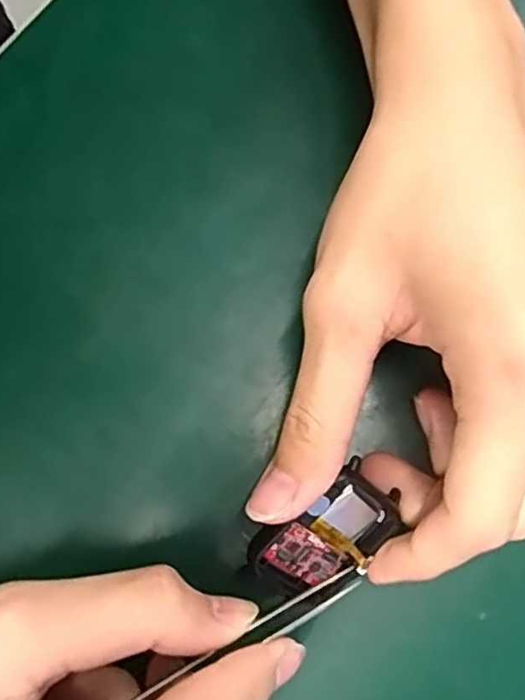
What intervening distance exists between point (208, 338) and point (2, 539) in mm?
95

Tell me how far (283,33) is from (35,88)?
9.6cm

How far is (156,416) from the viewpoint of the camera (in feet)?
0.757

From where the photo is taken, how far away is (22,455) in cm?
22.6

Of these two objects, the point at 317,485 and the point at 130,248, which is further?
the point at 130,248

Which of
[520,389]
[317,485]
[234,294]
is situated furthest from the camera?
[234,294]

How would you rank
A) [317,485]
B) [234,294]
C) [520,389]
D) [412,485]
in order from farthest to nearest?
[234,294], [412,485], [317,485], [520,389]

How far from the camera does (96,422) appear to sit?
0.752 feet

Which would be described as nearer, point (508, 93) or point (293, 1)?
point (508, 93)

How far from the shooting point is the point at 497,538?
17.5 centimetres

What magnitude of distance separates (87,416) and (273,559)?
0.260ft

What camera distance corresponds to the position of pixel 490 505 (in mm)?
173

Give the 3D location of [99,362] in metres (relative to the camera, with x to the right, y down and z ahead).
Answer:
(-0.056, 0.004, 0.232)

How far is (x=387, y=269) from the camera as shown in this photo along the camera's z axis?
183 millimetres

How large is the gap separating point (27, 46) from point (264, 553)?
212 mm

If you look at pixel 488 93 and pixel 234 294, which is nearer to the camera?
pixel 488 93

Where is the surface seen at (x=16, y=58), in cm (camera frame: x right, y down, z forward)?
(-9.6, -11.3, 26.2)

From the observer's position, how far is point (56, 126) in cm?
25.2

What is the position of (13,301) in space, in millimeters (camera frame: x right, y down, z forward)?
(-89, -17, 239)

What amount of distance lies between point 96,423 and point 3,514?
41 mm

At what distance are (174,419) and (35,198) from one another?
0.317 feet

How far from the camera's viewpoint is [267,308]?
238 millimetres

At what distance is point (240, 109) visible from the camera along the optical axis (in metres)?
0.254
